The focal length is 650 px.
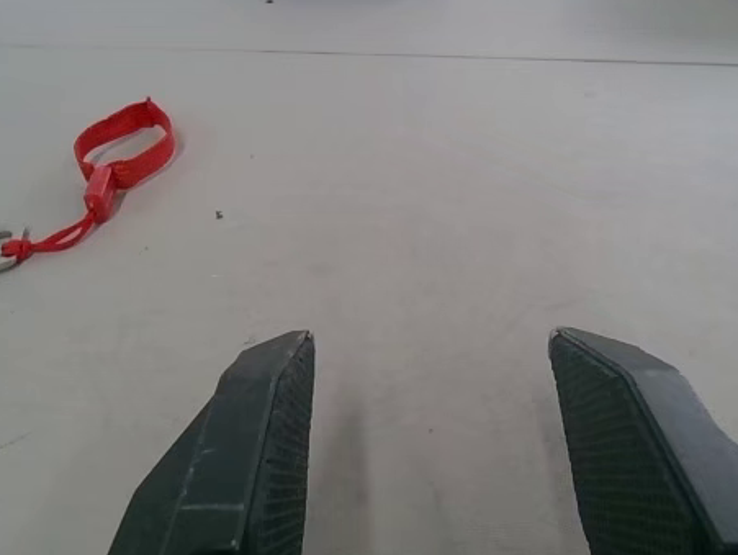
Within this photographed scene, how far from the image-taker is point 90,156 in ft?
0.692

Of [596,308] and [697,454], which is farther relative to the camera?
[596,308]

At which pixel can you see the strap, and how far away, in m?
[123, 144], 0.217 m

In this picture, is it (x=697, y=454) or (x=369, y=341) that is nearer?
(x=697, y=454)

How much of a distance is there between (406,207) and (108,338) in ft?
0.280

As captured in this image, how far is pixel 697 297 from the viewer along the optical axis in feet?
0.493

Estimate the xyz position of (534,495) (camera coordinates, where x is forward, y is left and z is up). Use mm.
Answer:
(108, -28, -37)

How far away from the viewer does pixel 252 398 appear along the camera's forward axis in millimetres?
84

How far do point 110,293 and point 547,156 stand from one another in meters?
0.135

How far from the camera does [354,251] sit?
0.167m

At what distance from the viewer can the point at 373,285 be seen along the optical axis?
0.511 ft

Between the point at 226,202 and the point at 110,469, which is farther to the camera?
the point at 226,202

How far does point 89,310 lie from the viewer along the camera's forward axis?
15.2cm

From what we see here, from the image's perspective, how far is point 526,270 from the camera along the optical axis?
6.27 inches

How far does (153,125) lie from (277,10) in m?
0.136

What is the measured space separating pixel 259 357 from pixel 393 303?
5.2 centimetres

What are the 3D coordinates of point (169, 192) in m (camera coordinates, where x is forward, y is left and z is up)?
(0.192, 0.059, 0.025)

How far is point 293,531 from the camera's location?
0.092 m
